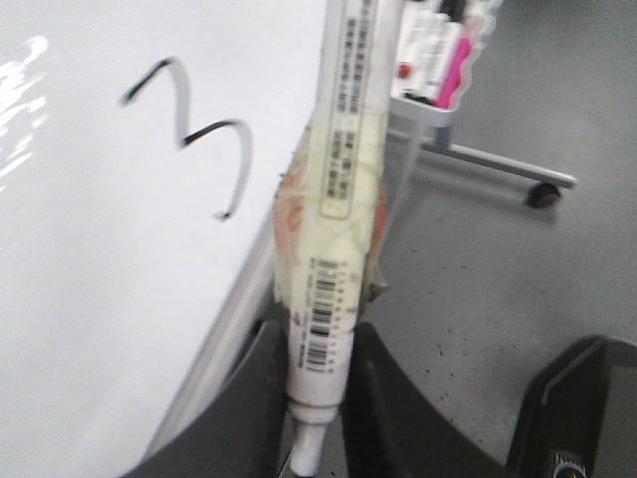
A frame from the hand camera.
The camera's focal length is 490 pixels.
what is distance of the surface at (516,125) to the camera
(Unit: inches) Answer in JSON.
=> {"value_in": 47.9}
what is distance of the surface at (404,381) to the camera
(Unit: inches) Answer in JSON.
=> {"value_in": 3.4}
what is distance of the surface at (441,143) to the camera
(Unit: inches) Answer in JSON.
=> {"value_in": 44.4}
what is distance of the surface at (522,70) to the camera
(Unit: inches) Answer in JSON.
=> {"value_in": 50.3}
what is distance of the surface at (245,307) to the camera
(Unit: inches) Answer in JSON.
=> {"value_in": 10.0}
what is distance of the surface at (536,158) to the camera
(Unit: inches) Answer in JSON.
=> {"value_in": 46.2}
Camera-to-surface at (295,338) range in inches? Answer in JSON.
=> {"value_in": 4.0}
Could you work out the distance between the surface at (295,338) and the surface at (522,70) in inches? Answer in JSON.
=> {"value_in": 53.3}
